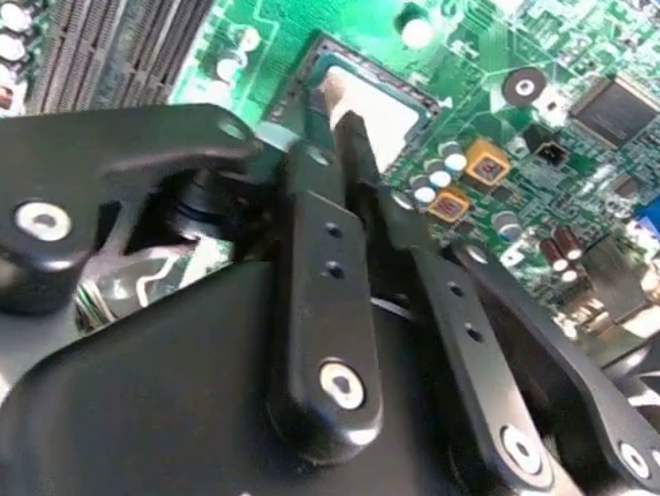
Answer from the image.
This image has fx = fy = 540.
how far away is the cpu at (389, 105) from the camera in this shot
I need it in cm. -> 15.7cm
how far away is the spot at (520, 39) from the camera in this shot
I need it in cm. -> 14.9cm
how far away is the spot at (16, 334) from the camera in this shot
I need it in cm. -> 6.7cm
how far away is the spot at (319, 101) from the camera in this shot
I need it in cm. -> 14.7cm
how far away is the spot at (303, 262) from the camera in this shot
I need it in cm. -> 8.4cm
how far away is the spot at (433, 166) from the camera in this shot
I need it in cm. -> 17.2cm
